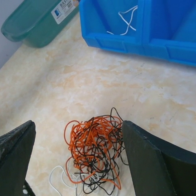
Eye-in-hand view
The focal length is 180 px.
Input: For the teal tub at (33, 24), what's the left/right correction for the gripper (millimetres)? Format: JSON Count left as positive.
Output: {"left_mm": 138}
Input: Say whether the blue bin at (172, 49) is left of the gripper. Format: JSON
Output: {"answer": false}
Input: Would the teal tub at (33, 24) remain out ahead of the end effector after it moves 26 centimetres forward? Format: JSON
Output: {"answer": true}
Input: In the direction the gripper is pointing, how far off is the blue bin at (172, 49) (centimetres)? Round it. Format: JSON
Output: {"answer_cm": 15}
